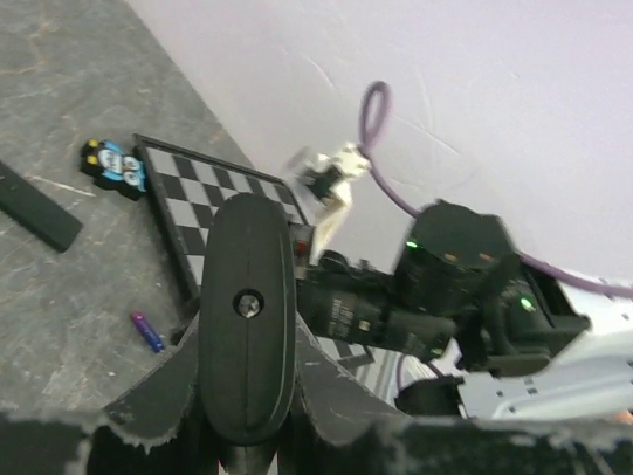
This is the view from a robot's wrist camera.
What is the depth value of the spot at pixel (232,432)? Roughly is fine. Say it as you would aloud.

seven centimetres

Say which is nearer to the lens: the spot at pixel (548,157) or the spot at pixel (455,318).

the spot at pixel (455,318)

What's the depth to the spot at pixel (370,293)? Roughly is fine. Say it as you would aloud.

thirty-six centimetres

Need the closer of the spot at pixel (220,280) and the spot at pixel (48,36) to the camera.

the spot at pixel (220,280)

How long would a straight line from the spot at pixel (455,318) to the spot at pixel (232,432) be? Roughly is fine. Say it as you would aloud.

thirty-one centimetres

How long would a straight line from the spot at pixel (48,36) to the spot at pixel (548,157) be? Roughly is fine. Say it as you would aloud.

sixty-six centimetres

